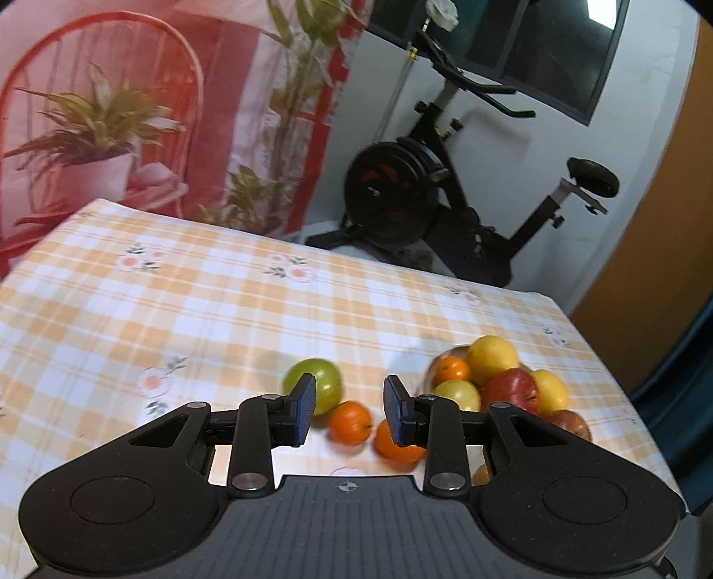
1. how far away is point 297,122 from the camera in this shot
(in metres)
0.806 metres.
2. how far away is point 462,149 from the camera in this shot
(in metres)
1.406 metres.
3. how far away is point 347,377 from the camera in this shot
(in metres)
0.303 metres.
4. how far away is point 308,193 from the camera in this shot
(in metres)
1.040 metres.
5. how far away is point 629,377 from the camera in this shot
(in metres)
0.687 metres.
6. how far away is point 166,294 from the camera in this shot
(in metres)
0.310 metres.
